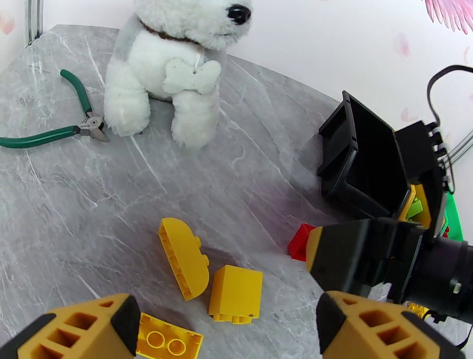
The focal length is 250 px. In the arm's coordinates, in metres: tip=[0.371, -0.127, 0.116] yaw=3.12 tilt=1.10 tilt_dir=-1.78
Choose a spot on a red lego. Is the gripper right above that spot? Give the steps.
Red lego: at (296, 248)
Spot straight below the gripper: (183, 316)
Gap right in the picture ≈ 0.104 m
Gap up in the picture ≈ 0.067 m
Picture right, in the arm's axes = (cos(yaw), sin(yaw)) = (cos(3.12), sin(3.12)) = (-1.000, 0.022)
Picture up, in the arm's axes = (-sin(yaw), cos(yaw)) = (-0.022, -1.000)
Move = gap right × picture right + gap up × picture up = 0.104 × (-1.000, 0.022) + 0.067 × (-0.022, -1.000) = (-0.105, -0.065) m
New position = tip + move = (0.371, -0.127) + (-0.105, -0.065) = (0.266, -0.192) m
Length of the move = √((-0.105)² + (-0.065)²) = 0.123 m
Lined up (within 0.02 m)? 0.123 ≥ 0.02, so no
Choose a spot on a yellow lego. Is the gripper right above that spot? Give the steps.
Yellow lego: at (235, 299)
Spot straight below the gripper: (183, 316)
Gap right in the picture ≈ 0.032 m
Gap up in the picture ≈ 0.014 m
Picture right, in the arm's axes = (cos(yaw), sin(yaw)) = (cos(3.12), sin(3.12)) = (-1.000, 0.022)
Picture up, in the arm's axes = (-sin(yaw), cos(yaw)) = (-0.022, -1.000)
Move = gap right × picture right + gap up × picture up = 0.032 × (-1.000, 0.022) + 0.014 × (-0.022, -1.000) = (-0.032, -0.013) m
New position = tip + move = (0.371, -0.127) + (-0.032, -0.013) = (0.339, -0.140) m
Length of the move = √((-0.032)² + (-0.013)²) = 0.035 m
Lined up (within 0.02 m)? 0.035 ≥ 0.02, so no
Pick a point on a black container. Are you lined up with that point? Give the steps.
Black container: at (362, 172)
Spot straight below the gripper: (183, 316)
Gap right in the picture ≈ 0.270 m
Gap up in the picture ≈ 0.209 m
Picture right, in the arm's axes = (cos(yaw), sin(yaw)) = (cos(3.12), sin(3.12)) = (-1.000, 0.022)
Picture up, in the arm's axes = (-sin(yaw), cos(yaw)) = (-0.022, -1.000)
Move = gap right × picture right + gap up × picture up = 0.270 × (-1.000, 0.022) + 0.209 × (-0.022, -1.000) = (-0.275, -0.203) m
New position = tip + move = (0.371, -0.127) + (-0.275, -0.203) = (0.096, -0.330) m
Length of the move = √((-0.275)² + (-0.203)²) = 0.342 m
Lined up (within 0.02 m)? 0.342 ≥ 0.02, so no
